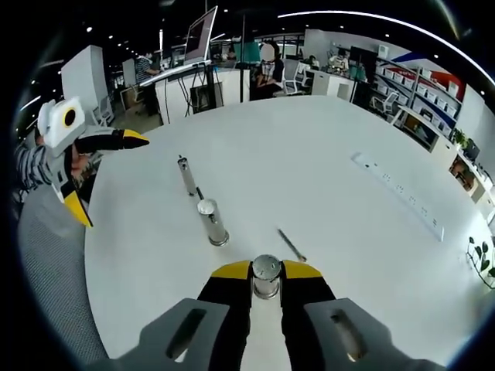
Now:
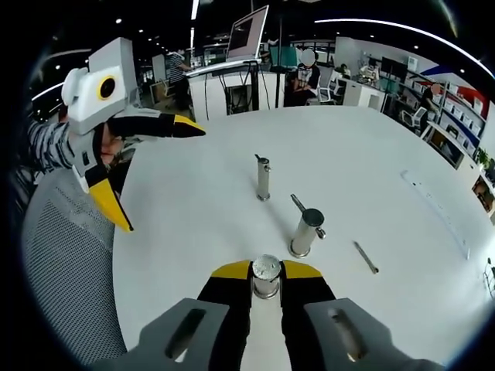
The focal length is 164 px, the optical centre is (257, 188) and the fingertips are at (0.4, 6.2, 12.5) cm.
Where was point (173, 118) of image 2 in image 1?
[123, 133]
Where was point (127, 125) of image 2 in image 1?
[88, 144]
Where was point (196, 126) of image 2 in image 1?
[142, 137]
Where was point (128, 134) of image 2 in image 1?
[90, 150]
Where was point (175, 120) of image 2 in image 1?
[124, 134]
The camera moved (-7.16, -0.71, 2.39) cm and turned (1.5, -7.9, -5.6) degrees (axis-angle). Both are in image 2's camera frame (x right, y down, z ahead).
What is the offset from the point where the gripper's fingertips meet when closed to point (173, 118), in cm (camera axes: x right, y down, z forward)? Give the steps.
In image 1: (123, 133)
Lens distortion: too large to triangulate
Depth ≈ 17.8 cm
Right of the camera ≈ -10.8 cm
Down from the camera ≈ -9.1 cm
Offset = (right, down, depth) − fingertips = (-10.8, -9.1, 17.8) − (0.4, 6.2, 12.5) = (-11.2, -15.3, 5.3) cm
Is that point where the fingertips would close? no
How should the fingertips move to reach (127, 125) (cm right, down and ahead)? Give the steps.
In image 1: (88, 144)
Lens distortion: too large to triangulate
Depth ≈ 14.5 cm
Right of the camera ≈ -16.3 cm
Down from the camera ≈ -7.9 cm
Offset = (right, down, depth) − fingertips = (-16.3, -7.9, 14.5) − (0.4, 6.2, 12.5) = (-16.7, -14.1, 2.0) cm
Is that point where the fingertips would close? no
